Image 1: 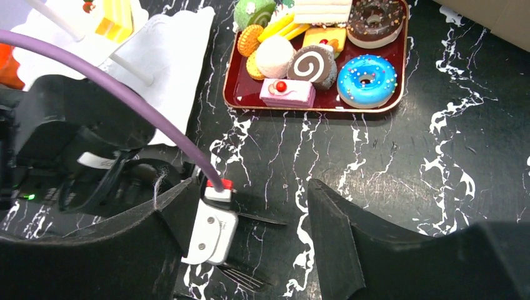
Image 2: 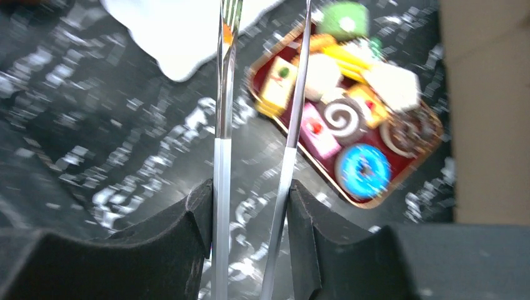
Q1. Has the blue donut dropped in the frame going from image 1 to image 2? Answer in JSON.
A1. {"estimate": "yes"}

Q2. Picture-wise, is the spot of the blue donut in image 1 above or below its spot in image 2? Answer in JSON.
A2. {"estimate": "above"}

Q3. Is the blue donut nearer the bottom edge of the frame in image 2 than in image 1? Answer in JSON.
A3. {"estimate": "yes"}

